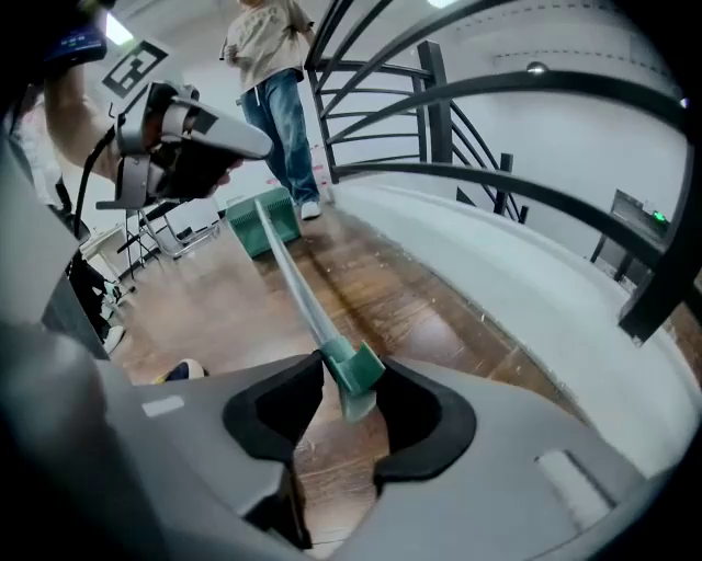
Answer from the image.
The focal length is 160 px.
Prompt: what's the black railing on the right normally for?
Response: It keeps people from falling over the edge.

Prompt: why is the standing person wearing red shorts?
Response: They're not, those are long blue jeans.

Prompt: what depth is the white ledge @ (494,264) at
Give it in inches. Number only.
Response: 9.8

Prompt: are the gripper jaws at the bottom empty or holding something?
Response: They're holding the green end of a long handle.

